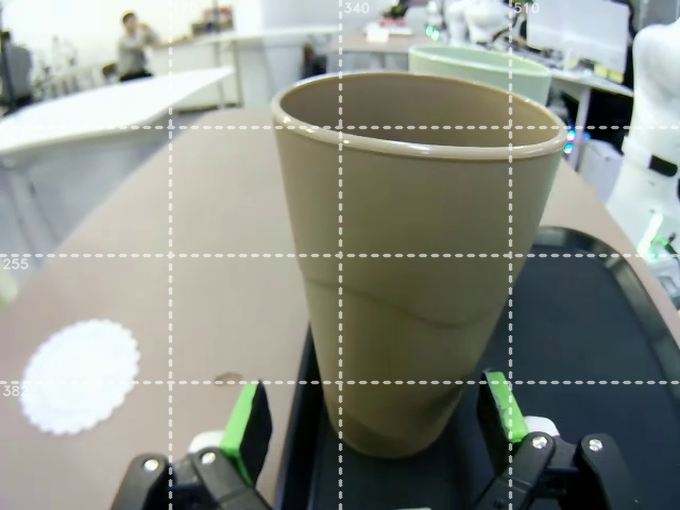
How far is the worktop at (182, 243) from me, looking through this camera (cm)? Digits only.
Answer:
32.9
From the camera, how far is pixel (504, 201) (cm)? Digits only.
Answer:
8.0
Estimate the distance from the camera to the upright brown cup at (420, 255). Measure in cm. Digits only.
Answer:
8.8
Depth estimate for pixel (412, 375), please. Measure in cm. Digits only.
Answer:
12.3
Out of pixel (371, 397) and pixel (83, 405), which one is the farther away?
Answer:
pixel (83, 405)
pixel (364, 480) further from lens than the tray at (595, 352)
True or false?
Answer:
False.
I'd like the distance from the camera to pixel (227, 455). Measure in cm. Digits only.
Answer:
9.0
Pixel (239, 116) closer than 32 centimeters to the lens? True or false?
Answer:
False.
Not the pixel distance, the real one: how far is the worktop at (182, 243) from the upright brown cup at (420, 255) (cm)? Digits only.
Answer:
28.9
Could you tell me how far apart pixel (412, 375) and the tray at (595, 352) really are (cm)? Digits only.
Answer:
17.9
